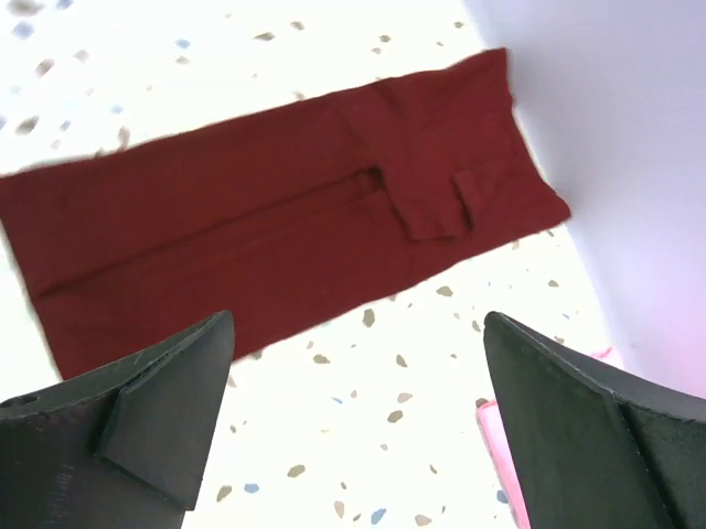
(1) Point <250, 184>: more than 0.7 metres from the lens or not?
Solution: No
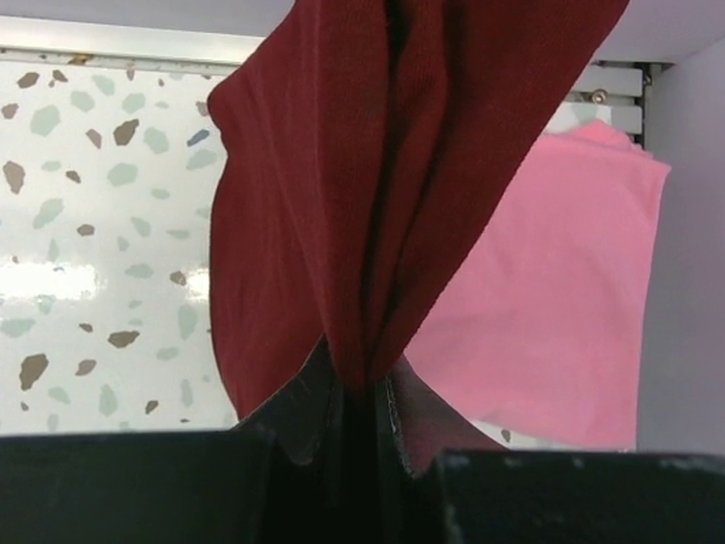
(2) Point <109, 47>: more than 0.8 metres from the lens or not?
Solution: No
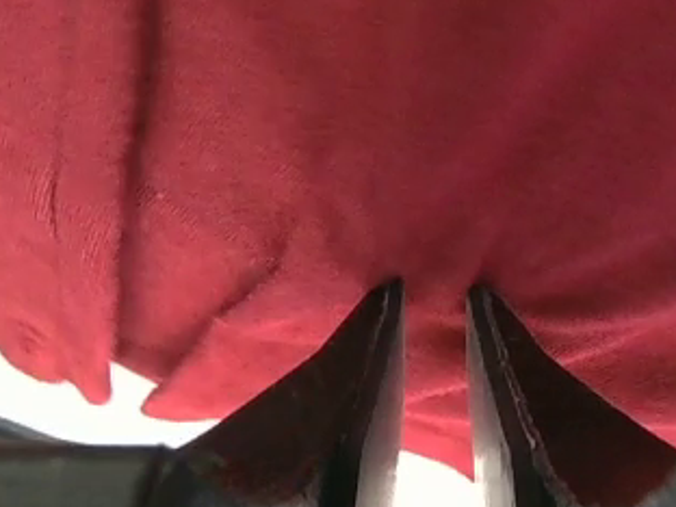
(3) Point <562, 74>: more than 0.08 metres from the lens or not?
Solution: Yes
